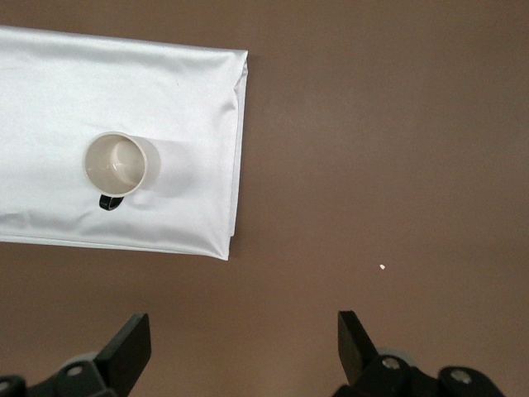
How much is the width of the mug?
Somewhere near 11.0 centimeters.
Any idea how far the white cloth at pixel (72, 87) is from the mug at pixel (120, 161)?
Around 14.0 centimeters, point to point.
